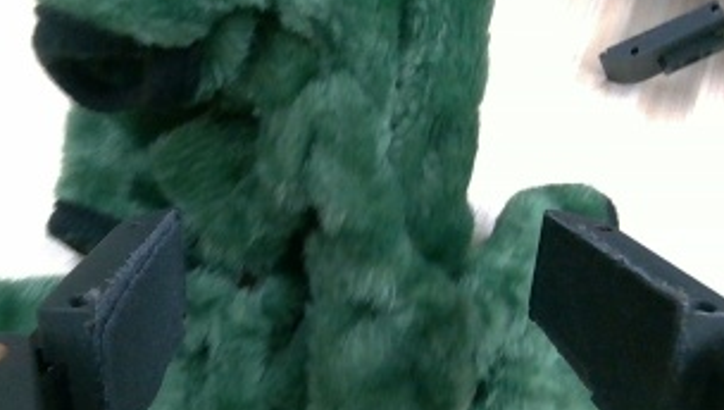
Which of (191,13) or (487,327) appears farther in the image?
(487,327)

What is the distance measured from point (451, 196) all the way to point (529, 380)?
0.050m

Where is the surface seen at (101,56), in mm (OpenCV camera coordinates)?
(-50, -29, 95)

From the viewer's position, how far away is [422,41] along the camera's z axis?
100 millimetres

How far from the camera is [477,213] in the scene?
0.191m

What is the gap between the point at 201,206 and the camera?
0.413ft

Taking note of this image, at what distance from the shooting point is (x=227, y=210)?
0.123m

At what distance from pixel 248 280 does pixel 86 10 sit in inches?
2.82

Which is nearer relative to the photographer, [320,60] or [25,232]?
[320,60]

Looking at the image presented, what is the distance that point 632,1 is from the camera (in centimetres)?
25.3

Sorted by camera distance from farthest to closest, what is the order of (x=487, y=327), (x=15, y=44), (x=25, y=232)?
(x=15, y=44) → (x=25, y=232) → (x=487, y=327)

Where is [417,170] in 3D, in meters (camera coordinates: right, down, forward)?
(0.011, -0.007, 0.107)

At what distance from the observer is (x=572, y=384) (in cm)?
12.9

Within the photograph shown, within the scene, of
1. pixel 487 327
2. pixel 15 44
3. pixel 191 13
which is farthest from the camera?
pixel 15 44

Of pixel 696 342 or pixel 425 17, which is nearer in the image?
pixel 696 342

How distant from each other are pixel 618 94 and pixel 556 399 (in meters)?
0.149

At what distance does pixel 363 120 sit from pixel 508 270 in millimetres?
57

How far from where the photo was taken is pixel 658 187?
212 millimetres

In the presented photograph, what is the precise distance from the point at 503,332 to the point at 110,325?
90 mm

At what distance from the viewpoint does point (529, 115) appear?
21.5 cm

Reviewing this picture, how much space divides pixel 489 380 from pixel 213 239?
7.5cm

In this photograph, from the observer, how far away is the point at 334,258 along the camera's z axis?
0.102m

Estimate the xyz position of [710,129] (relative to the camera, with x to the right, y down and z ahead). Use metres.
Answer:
(0.145, -0.031, 0.229)
